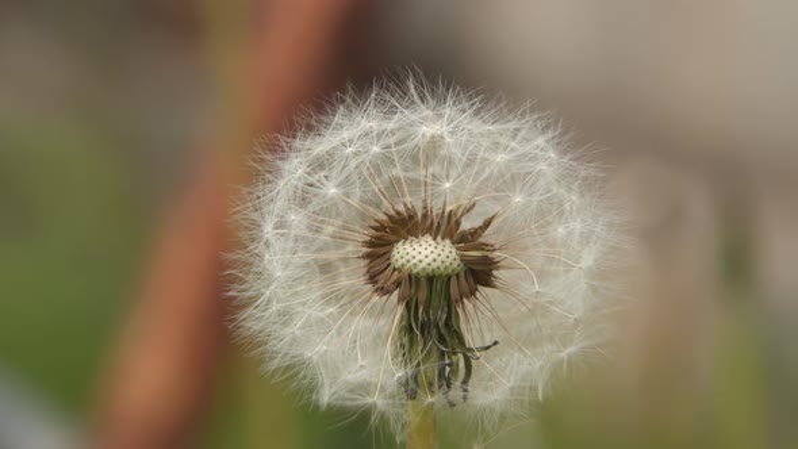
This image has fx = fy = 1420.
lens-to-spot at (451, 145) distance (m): 0.165
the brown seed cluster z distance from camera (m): 0.151
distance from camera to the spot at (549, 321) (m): 0.169
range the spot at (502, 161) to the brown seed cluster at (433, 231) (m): 0.020
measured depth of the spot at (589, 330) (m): 0.168
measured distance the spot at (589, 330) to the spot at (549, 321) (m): 0.005
